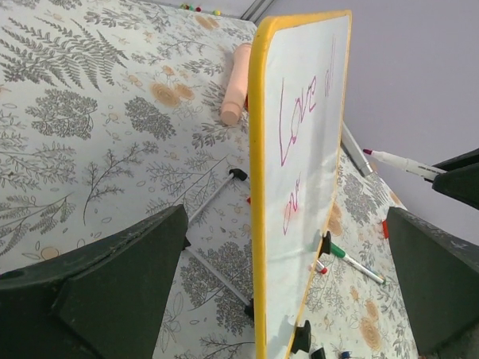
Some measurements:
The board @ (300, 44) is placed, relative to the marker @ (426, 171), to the left in this shot.
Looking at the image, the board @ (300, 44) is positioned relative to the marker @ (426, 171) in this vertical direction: up.
